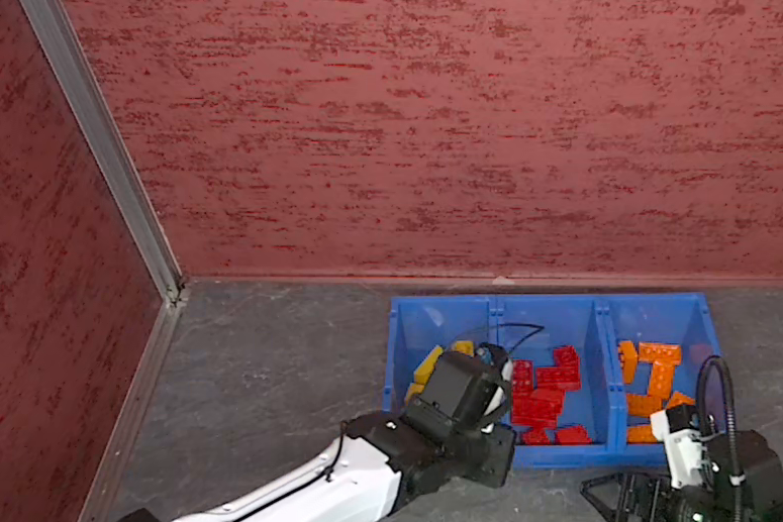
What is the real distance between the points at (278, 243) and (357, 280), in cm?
14.4
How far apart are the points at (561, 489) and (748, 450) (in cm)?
36.1
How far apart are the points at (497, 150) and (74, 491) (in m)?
0.761
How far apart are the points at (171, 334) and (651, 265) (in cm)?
80.7
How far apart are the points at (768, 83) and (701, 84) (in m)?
0.090
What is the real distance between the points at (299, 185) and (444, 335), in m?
0.319
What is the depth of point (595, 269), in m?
1.258
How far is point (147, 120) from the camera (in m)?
1.043
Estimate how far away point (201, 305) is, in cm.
122.0
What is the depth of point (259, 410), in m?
1.069
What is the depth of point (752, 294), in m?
1.227
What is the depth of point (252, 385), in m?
1.111
